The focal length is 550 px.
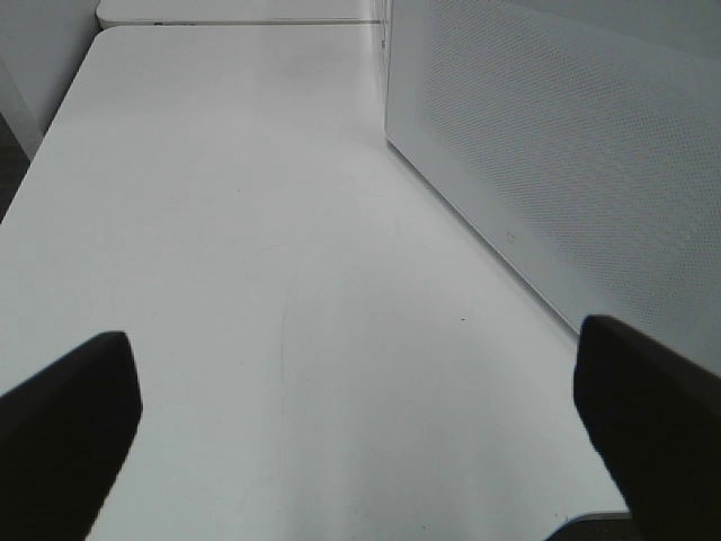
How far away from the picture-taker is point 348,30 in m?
0.693

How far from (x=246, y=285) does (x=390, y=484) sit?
0.185 metres

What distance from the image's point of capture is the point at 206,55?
65.5 centimetres

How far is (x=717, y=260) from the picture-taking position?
0.283 m

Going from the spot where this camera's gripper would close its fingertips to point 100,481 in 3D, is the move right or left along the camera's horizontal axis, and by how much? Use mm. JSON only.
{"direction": "left", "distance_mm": 48}

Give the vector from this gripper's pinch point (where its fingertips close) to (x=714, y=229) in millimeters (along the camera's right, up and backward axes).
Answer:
(176, 40, -157)

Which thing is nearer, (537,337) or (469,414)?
(469,414)

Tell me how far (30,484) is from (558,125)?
0.328 metres

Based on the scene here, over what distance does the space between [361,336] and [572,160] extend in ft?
0.620

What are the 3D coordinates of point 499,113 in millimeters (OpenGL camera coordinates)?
(97, 92, -385)

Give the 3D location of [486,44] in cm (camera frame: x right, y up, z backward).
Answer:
(8.4, 13.3, -37.0)

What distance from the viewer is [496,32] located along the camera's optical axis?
0.358 meters

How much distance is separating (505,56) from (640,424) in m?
0.305

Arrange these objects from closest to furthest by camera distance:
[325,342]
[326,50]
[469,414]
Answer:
[469,414]
[325,342]
[326,50]

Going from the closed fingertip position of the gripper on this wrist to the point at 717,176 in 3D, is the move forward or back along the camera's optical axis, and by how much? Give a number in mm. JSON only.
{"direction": "forward", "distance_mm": 145}

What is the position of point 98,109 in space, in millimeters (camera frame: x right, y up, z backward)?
(-271, 142, -586)

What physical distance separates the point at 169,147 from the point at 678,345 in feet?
1.507

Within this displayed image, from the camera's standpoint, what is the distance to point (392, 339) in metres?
0.409

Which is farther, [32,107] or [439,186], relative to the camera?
[32,107]

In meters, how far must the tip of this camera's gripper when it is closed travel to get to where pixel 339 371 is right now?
0.278

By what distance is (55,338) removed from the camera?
1.339 ft

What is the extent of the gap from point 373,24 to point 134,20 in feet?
0.977

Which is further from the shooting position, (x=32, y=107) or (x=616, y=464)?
(x=32, y=107)

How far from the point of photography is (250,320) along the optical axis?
16.49 inches

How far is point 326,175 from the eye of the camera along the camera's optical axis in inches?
20.64

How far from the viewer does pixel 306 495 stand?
13.35 inches

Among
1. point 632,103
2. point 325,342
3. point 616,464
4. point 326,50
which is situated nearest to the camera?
point 616,464
